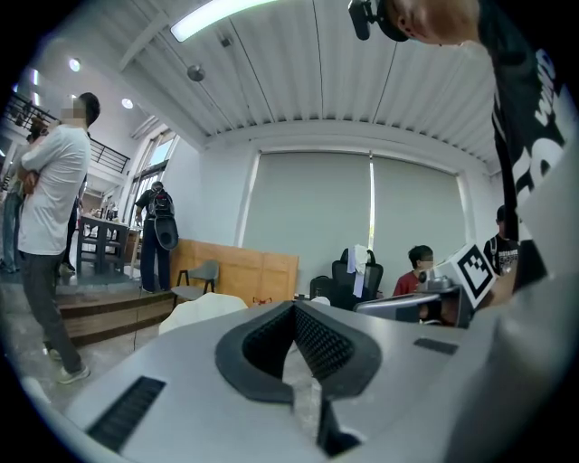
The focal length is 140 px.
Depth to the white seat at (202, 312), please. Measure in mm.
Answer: 946 mm
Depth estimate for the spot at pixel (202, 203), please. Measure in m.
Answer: 1.869 m
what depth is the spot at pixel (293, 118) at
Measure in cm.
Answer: 159.7 cm
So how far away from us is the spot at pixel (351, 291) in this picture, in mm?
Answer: 1237 mm
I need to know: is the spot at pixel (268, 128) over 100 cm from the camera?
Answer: Yes
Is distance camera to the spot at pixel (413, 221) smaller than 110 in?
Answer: Yes
